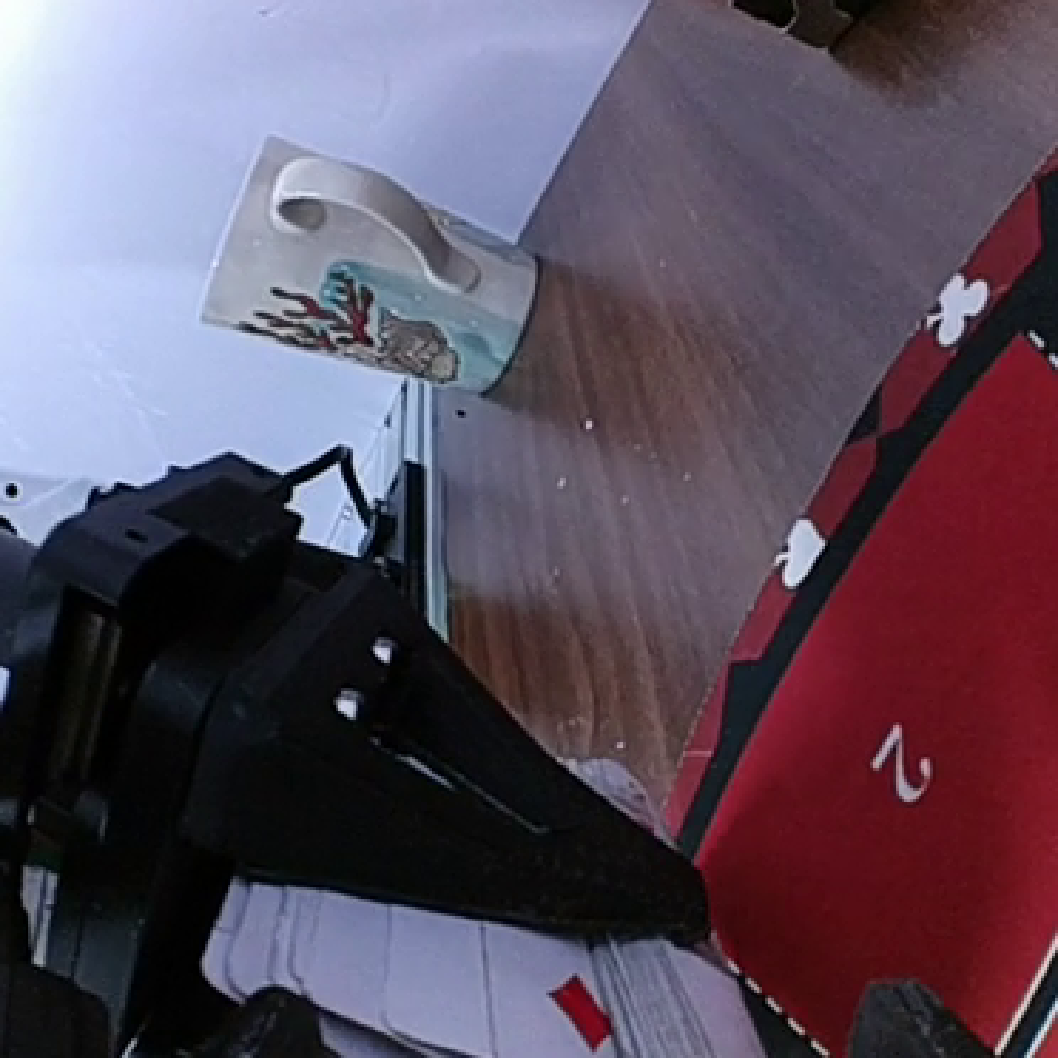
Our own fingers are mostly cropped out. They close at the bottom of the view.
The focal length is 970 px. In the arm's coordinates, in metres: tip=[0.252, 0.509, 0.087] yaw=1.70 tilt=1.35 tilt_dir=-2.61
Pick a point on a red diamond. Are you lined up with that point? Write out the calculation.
Red diamond: at (573, 996)
Spot straight below the gripper: (992, 1043)
Gap right in the picture ~ -0.019 m
Gap up in the picture ~ 0.010 m
Picture right, in the arm's axes = (cos(yaw), sin(yaw)) = (cos(1.70), sin(1.70)) = (-0.129, 0.992)
Picture up, in the arm's axes = (-sin(yaw), cos(yaw)) = (-0.992, -0.129)
Move = gap right * picture right + gap up * picture up = -0.019 * (-0.129, 0.992) + 0.010 * (-0.992, -0.129) = (-0.007, -0.020) m
New position = tip + move = (0.252, 0.509) + (-0.007, -0.020) = (0.245, 0.489) m
Length of the move = sqrt((-0.007)**2 + (-0.020)**2) = 0.021 m
Lined up (within 0.02 m)? 0.021 >= 0.02, so no
